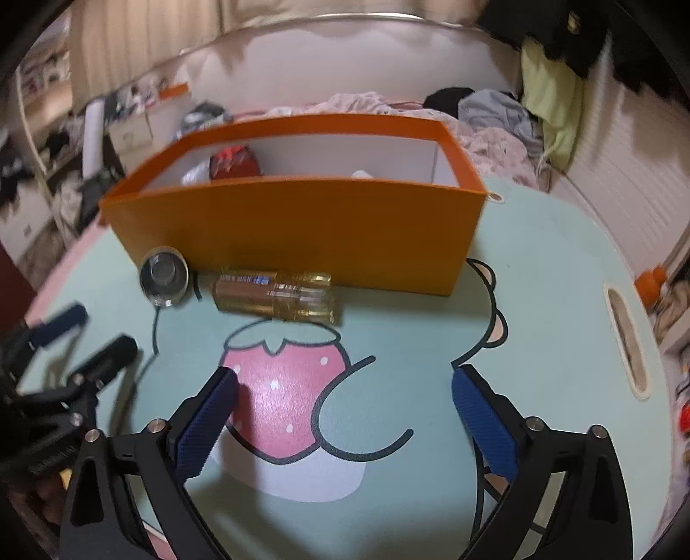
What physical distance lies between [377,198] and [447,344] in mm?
77

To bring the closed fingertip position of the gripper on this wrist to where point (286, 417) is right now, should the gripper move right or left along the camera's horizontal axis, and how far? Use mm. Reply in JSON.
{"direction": "left", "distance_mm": 26}

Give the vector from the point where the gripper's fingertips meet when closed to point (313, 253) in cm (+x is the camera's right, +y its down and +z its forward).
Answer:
(-1.7, -5.6, 0.1)

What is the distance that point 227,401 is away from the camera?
0.306ft

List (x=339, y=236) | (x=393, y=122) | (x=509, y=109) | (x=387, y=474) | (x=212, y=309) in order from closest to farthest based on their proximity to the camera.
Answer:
(x=387, y=474) → (x=339, y=236) → (x=212, y=309) → (x=393, y=122) → (x=509, y=109)

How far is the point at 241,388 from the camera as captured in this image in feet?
0.365

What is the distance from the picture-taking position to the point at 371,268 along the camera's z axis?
0.440 feet

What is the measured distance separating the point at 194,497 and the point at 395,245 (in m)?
0.148

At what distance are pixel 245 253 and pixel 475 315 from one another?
0.131 metres

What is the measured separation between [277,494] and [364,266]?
11.3cm

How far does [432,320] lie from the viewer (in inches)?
5.25

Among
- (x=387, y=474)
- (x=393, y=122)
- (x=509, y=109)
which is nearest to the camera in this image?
(x=387, y=474)

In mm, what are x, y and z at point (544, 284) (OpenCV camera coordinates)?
(139, -6, 147)

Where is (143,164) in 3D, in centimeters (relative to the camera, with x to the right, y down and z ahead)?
(-16.5, -10.5, 15.1)

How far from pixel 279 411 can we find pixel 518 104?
1.327 metres

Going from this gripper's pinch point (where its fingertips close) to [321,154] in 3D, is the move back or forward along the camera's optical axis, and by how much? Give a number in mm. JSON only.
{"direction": "forward", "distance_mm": 77}

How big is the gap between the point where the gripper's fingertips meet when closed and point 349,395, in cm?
2.1

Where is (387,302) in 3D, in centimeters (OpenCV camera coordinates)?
(2.3, 0.5, 14.2)

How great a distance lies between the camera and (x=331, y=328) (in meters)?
0.132

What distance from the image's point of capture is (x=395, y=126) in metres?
0.181

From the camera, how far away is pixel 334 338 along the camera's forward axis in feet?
0.421

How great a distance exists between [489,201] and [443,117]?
993 millimetres

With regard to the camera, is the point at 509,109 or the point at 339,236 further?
the point at 509,109

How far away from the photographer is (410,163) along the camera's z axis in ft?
0.668

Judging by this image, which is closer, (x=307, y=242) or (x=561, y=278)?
(x=307, y=242)

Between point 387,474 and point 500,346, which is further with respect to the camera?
point 500,346

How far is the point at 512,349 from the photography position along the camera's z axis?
0.119m
